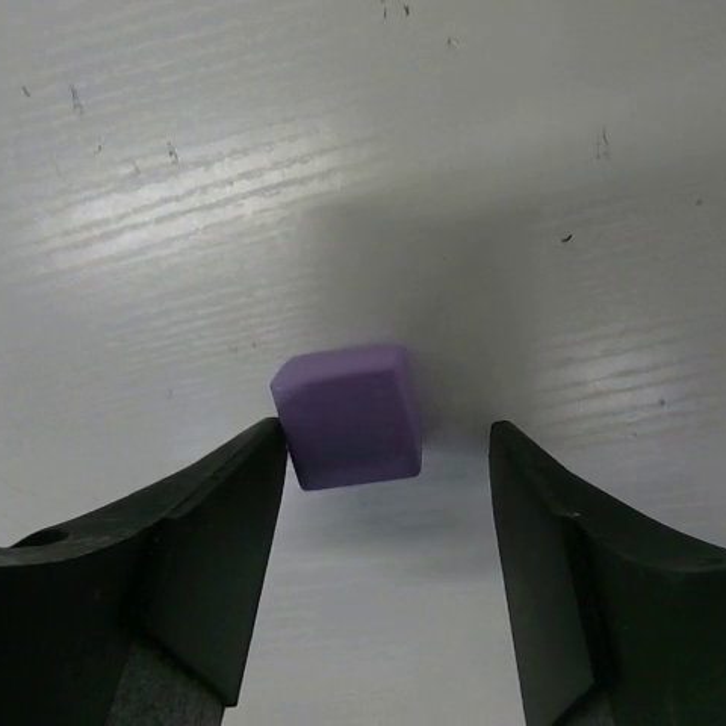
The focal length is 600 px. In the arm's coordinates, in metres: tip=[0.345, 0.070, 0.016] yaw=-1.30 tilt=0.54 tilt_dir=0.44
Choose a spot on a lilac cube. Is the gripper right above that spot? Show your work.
Lilac cube: at (350, 413)
Spot straight below the gripper: (384, 434)
Gap right in the image: about -0.006 m
Gap up in the image: about 0.013 m
Image right, in the arm's axes = (cos(yaw), sin(yaw)) = (cos(-1.30), sin(-1.30)) = (0.267, -0.964)
Image up, in the arm's axes = (-sin(yaw), cos(yaw)) = (0.964, 0.267)
Move = gap right * image right + gap up * image up = -0.006 * (0.267, -0.964) + 0.013 * (0.964, 0.267) = (0.011, 0.009) m
Goal = tip + move = (0.345, 0.070) + (0.011, 0.009) = (0.356, 0.079) m
Length of the move = sqrt(0.011^2 + 0.009^2) = 0.014 m
Lined up (within 0.02 m)? 0.014 < 0.02, so yes
